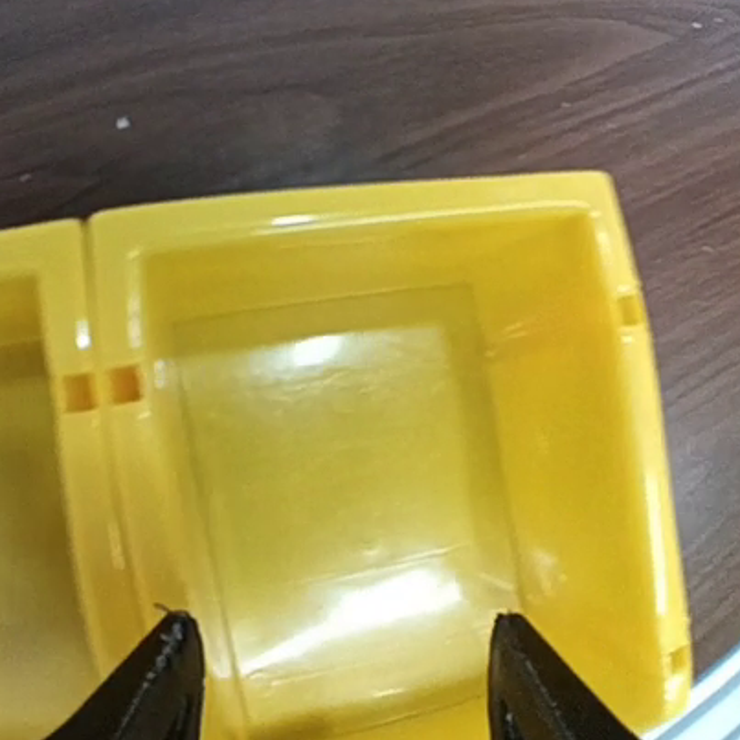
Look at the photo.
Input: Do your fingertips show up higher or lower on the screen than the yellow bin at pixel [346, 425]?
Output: lower
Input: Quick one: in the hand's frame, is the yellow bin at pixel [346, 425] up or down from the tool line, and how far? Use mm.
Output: 22 millimetres down
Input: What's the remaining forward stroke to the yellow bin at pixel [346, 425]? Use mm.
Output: 101 millimetres
